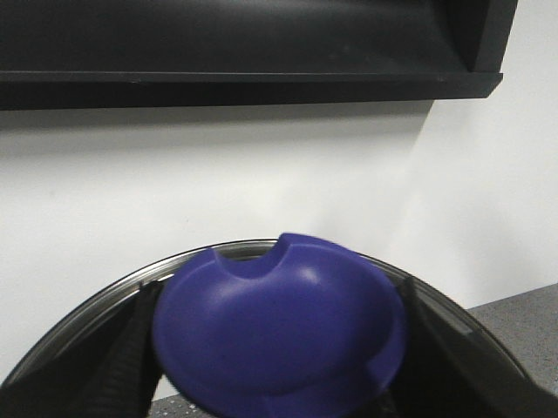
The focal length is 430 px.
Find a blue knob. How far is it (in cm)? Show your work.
Position in the image: (291, 333)
Opposite edges: (153, 326), (404, 326)
Size in pixels = 404 - 153 = 251 px
True size ≈ 4.9 cm
Distance from the camera = focal length × true size / size in pixels = 430 × 4.9 / 251 = 8.4 cm
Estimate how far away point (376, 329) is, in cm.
8.8
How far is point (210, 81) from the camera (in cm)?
29.4
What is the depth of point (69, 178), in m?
0.339
